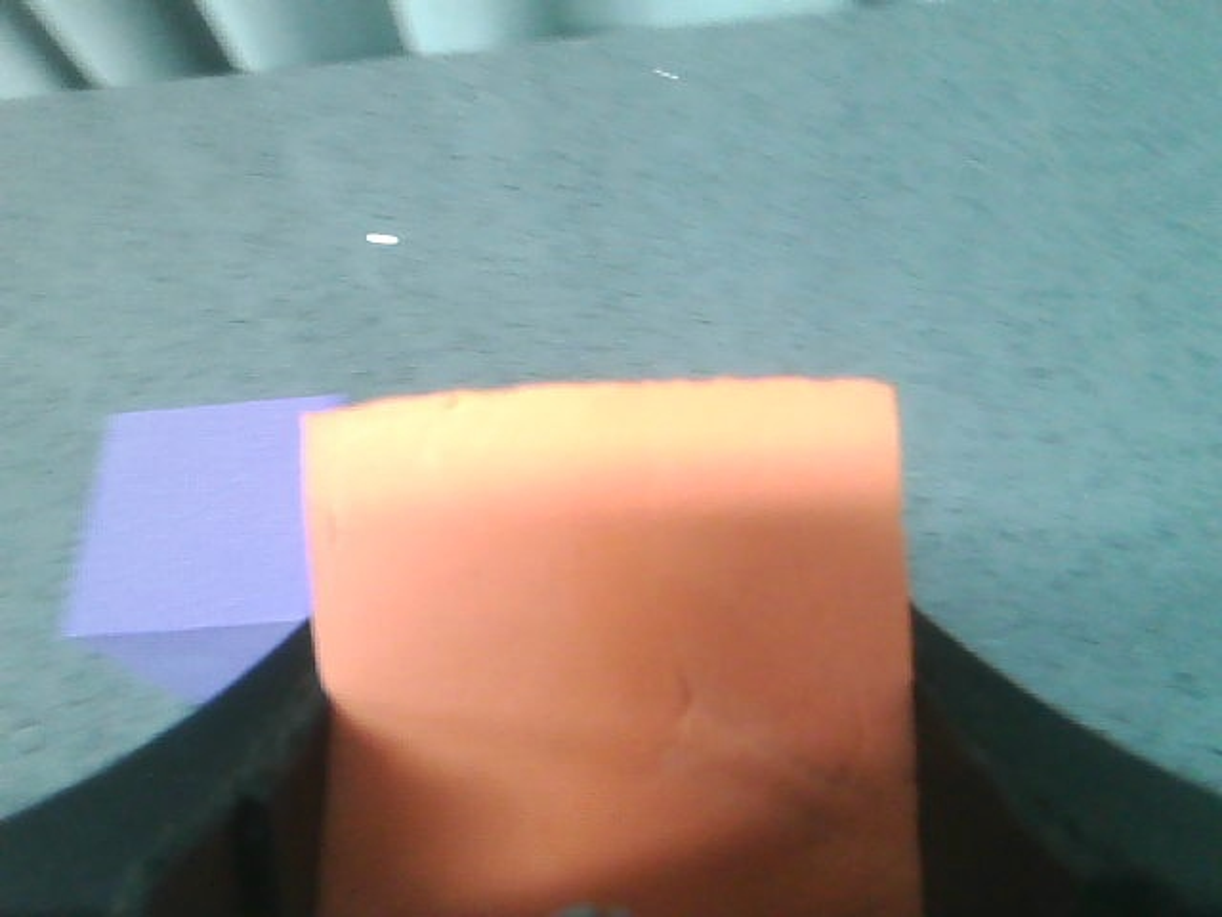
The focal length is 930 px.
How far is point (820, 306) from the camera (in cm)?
31.4
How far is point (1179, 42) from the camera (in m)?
0.360
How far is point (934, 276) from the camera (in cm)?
31.5
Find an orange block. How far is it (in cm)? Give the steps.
Position in the image: (613, 635)
Endpoints: (320, 665), (910, 643)
Size in pixels = √((910 − 320)² + (665 − 643)²) = 590 px
Real size ≈ 5.5 cm
Depth = focal length × real size / size in pixels = 930 × 5.5 / 590 = 8.7 cm
